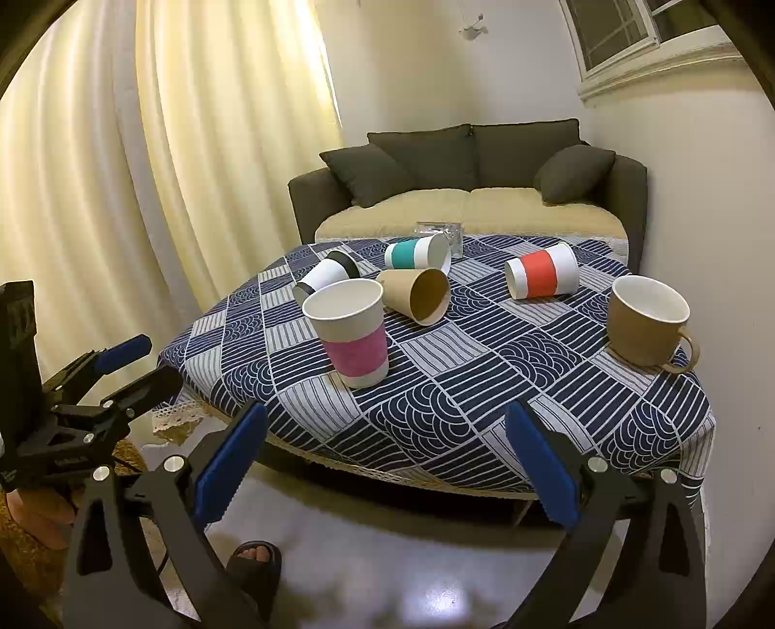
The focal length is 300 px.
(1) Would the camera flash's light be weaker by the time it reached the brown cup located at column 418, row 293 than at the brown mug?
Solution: Yes.
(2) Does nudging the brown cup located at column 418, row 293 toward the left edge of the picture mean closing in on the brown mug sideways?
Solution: No.
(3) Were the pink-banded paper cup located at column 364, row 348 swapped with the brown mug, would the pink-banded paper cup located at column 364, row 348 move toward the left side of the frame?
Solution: No.
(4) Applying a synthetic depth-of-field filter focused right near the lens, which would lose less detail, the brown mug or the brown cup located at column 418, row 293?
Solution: The brown mug.
